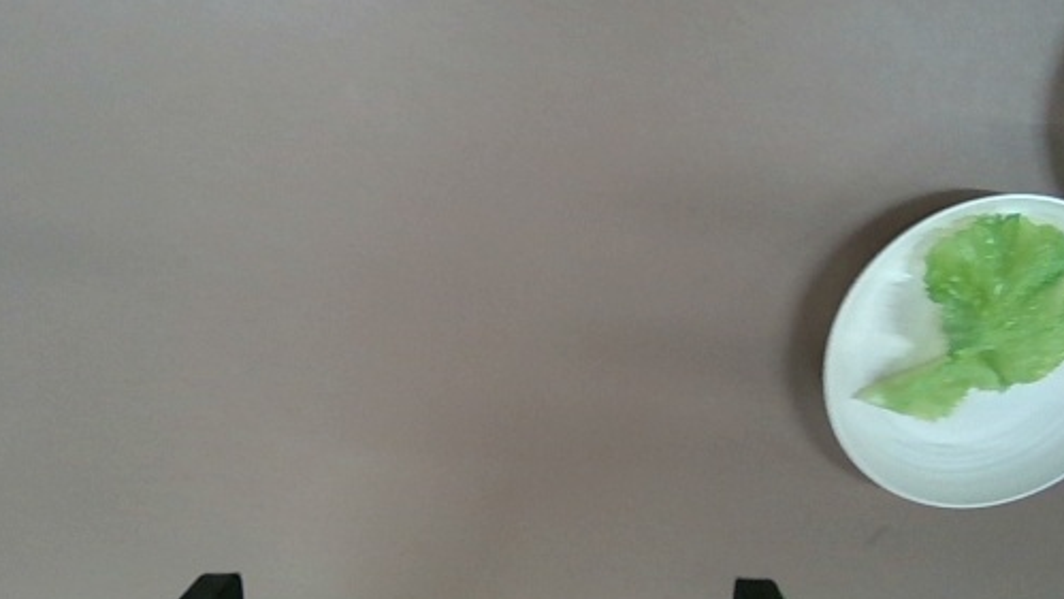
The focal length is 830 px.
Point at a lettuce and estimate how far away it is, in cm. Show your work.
Pixel: (998, 282)
Opposite edges: (944, 416), (1040, 224)
Size in the image = √((1040 − 944)² + (416 − 224)²) = 215 px
True size ≈ 14.4 cm
Distance = focal length × true size / size in the image = 830 × 14.4 / 215 = 55.6 cm
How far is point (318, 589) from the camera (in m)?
0.631
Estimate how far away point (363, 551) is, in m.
0.621
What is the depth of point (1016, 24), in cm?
51.7
